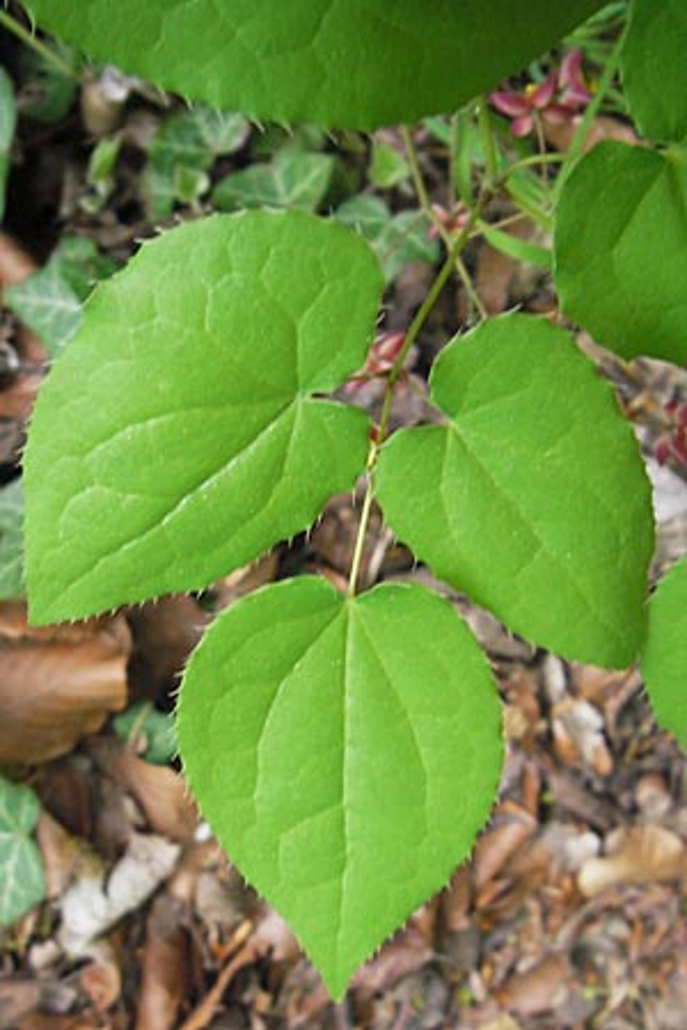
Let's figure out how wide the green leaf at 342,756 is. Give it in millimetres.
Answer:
64 millimeters
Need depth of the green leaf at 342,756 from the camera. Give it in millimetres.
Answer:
274 millimeters
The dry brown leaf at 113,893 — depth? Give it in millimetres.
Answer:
437 millimeters
